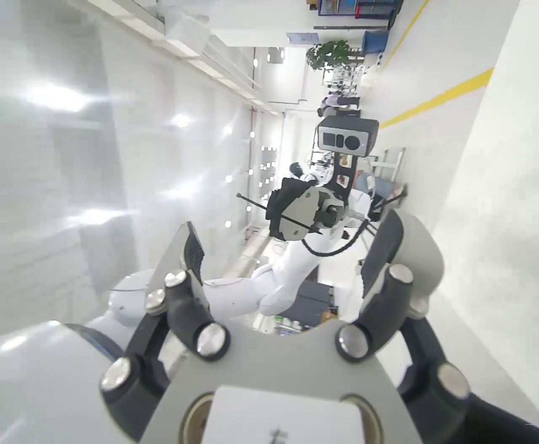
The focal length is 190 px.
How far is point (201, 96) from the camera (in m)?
5.534
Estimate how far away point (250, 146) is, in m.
7.998
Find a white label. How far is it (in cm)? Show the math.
Pixel: (242, 415)
Edges: (209, 414), (360, 414)
Apparent size = 360 - 209 = 151 px
True size ≈ 3.6 cm
Distance from the camera = focal length × true size / apparent size = 190 × 3.6 / 151 = 4.5 cm
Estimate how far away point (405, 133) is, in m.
2.468
